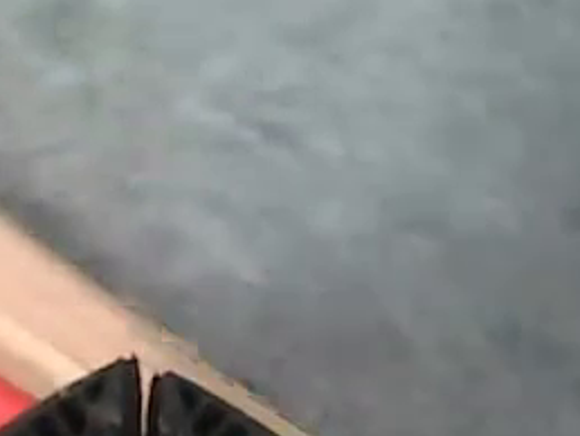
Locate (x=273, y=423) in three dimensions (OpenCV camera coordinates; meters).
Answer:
(-0.003, 0.030, 0.150)

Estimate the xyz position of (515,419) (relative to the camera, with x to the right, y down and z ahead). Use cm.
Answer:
(3.4, 3.1, 16.2)

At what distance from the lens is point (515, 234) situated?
6.28 inches

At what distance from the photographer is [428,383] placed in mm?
158

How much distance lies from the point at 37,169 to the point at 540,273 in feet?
0.255

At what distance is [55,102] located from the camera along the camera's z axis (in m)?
0.143

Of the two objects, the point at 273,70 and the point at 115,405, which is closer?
the point at 115,405

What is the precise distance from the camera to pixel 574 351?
0.163 m

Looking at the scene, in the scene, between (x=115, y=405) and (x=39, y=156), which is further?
(x=39, y=156)

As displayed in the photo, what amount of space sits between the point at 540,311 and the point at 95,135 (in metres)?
0.073

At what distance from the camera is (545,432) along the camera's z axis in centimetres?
16.3

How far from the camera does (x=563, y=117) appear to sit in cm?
16.0

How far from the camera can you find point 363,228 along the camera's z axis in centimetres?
15.4

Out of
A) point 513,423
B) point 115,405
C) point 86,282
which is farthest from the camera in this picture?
point 513,423

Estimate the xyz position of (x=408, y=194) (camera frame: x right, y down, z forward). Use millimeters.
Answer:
(18, -4, 155)

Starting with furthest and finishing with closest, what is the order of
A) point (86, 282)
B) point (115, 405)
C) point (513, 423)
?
point (513, 423)
point (86, 282)
point (115, 405)

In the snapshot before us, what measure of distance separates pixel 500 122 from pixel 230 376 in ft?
0.182

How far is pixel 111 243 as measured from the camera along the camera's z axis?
0.479 feet

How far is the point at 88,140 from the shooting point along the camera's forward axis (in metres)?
0.144

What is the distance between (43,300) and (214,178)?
31mm

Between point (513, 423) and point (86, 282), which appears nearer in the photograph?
point (86, 282)

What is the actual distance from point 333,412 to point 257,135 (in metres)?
0.043

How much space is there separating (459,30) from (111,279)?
0.063m
